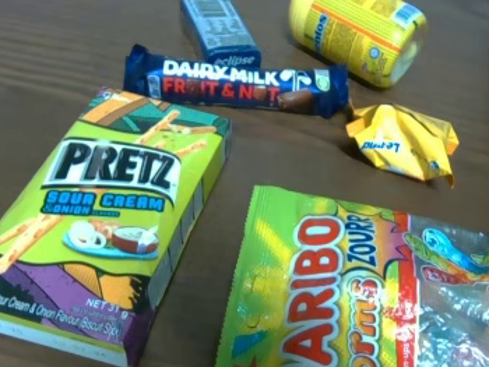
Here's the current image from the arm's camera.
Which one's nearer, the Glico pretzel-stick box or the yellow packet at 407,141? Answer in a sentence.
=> The Glico pretzel-stick box is nearer the lens.
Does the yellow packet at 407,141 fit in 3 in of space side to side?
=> yes
